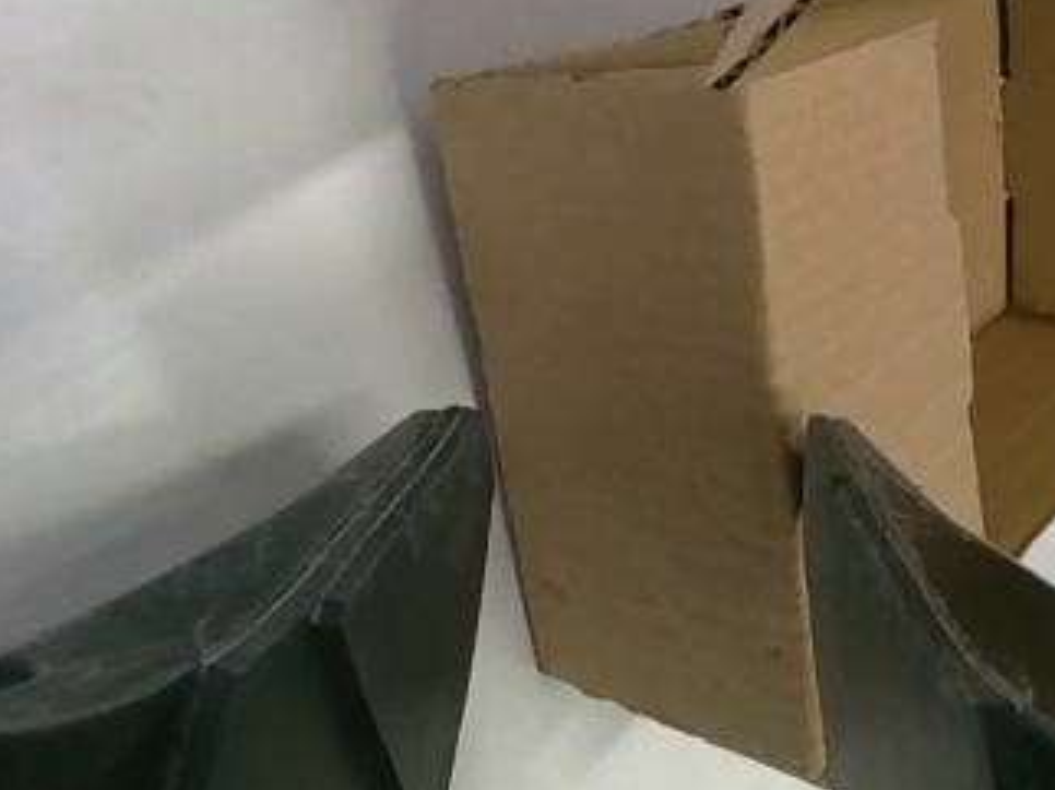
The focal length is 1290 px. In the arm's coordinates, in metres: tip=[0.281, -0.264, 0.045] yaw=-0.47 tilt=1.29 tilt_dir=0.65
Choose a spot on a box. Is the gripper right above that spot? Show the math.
Box: at (902, 198)
Going straight down, the gripper lands at: (395, 436)
Gap right in the image: about 0.031 m
Gap up in the image: about 0.032 m
Image right, in the arm's axes = (cos(yaw), sin(yaw)) = (cos(-0.47), sin(-0.47)) = (0.892, -0.453)
Image up, in the arm's axes = (-sin(yaw), cos(yaw)) = (0.453, 0.892)
Move = gap right * image right + gap up * image up = 0.031 * (0.892, -0.453) + 0.032 * (0.453, 0.892) = (0.042, 0.015) m
New position = tip + move = (0.281, -0.264) + (0.042, 0.015) = (0.323, -0.249) m
Length of the move = sqrt(0.042^2 + 0.015^2) = 0.045 m
Lined up (within 0.02 m)? 0.045 >= 0.02, so no
